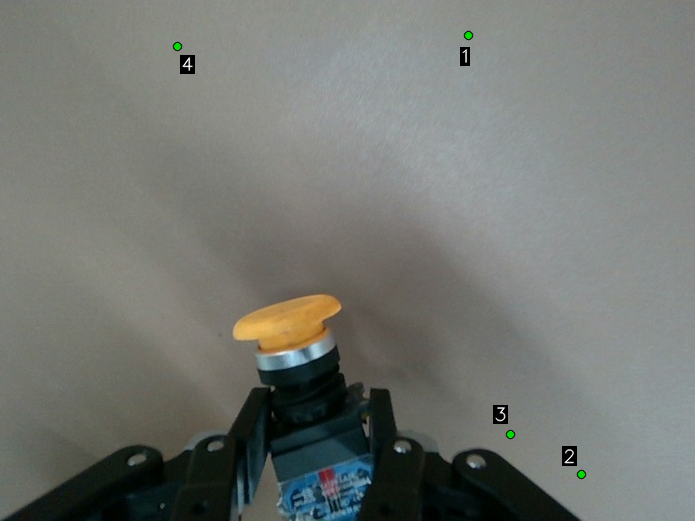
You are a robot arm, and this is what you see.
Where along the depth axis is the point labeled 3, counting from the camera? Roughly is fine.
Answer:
209 millimetres
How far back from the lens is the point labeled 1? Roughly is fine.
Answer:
182 millimetres
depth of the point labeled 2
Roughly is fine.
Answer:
207 millimetres
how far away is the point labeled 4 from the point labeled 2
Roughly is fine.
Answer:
288 millimetres
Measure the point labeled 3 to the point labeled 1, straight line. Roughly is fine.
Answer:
189 millimetres
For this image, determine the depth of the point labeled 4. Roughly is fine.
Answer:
198 millimetres
